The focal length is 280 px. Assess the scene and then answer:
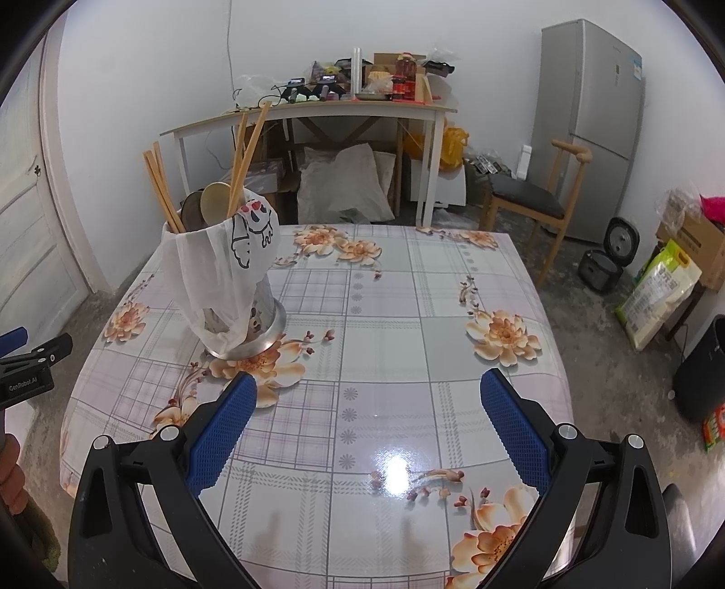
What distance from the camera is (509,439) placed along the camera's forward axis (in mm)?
78

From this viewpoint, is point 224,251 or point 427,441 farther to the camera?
point 427,441

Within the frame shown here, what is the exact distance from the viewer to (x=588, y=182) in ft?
4.262

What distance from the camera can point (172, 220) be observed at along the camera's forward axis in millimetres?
226

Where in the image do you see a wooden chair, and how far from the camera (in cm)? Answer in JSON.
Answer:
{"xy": [534, 200], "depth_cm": 97.3}

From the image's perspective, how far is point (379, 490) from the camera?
19.8 centimetres

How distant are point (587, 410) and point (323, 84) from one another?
1.765 m

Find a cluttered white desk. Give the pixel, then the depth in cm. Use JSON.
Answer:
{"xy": [317, 111], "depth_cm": 77.6}

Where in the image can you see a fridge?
[589, 123]

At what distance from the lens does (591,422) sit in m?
0.666

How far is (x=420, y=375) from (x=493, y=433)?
0.339 feet

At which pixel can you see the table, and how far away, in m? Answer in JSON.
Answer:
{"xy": [408, 345], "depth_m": 0.326}

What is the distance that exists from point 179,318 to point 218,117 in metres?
0.880

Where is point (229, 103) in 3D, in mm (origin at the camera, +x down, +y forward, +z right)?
(-1677, 1736, -1217)

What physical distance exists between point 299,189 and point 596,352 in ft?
5.124

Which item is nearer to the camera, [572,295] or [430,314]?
[430,314]

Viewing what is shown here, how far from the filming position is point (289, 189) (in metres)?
1.209

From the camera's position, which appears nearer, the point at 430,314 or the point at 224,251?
the point at 224,251

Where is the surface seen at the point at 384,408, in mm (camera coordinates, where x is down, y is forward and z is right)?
(110, 263, 14)

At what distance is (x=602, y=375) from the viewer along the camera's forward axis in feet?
2.616

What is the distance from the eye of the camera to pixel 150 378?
26.1 centimetres
